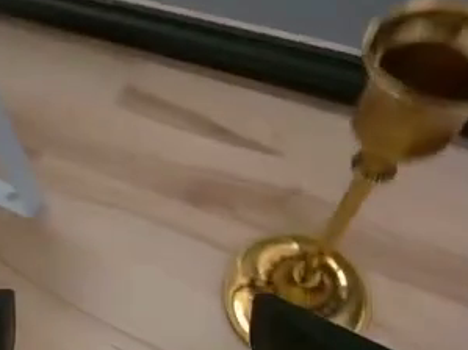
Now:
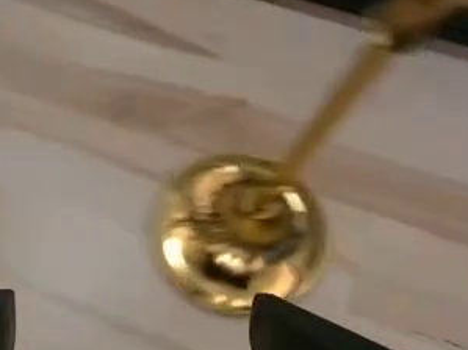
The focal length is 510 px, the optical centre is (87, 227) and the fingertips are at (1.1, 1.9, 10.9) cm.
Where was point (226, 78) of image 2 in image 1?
[284, 172]
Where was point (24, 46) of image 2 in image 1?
[123, 143]
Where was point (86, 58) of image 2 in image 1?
[172, 154]
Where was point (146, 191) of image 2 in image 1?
[218, 261]
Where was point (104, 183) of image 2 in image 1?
[184, 254]
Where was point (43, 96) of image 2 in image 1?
[137, 183]
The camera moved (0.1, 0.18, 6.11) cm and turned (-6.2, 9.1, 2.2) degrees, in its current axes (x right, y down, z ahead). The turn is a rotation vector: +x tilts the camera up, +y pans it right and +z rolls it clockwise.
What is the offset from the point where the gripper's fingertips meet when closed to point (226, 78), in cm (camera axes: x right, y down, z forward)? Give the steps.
Same point in image 1: (284, 172)
Lens distortion: small
Corrected for the turn = (284, 172) rotated by (6.2, -9.1, -2.2) degrees = (195, 113)
Shift in y = 113 - 78 = 35 px
Pixels from centre = 113 - 227 = -114 px
Depth = (focal length * move down - pixels from centre * move ahead) / shift = (510 * 0.18 - (-114) * 6.11) / 35 = (91.8 - (-696.54)) / 35 = 788.34 / 35 = 22.5 cm
Right of the camera = (x - centre x) * depth / focal length = (226 - 87) * 22.5 / 510 = 6.1 cm
Down from the camera = (y - centre y) * depth / focal length = (78 - 227) * 22.5 / 510 = -6.6 cm
From the fingertips = (right, down, depth) - fingertips = (6.1, -6.6, 22.5) - (1.1, 1.9, 10.9) = (5.0, -8.5, 11.6) cm
Is that point where the fingertips would close? no
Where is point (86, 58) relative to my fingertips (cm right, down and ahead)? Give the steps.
Same point in image 1: (172, 154)
Lens distortion: small
Corrected for the turn = (172, 154) rotated by (6.2, -9.1, -2.2) degrees = (87, 96)
Shift in y = 96 - 58 = 38 px
Pixels from centre = 96 - 227 = -131 px
Depth = (focal length * move down - pixels from centre * move ahead) / shift = (510 * 0.18 - (-131) * 6.11) / 38 = (91.8 - (-800.41)) / 38 = 892.21 / 38 = 23.5 cm
Right of the camera = (x - centre x) * depth / focal length = (86 - 87) * 23.5 / 510 = 0.0 cm
Down from the camera = (y - centre y) * depth / focal length = (58 - 227) * 23.5 / 510 = -7.8 cm
From the fingertips = (right, down, depth) - fingertips = (0.0, -7.8, 23.5) - (1.1, 1.9, 10.9) = (-1.1, -9.7, 12.6) cm
Is that point where the fingertips would close? no
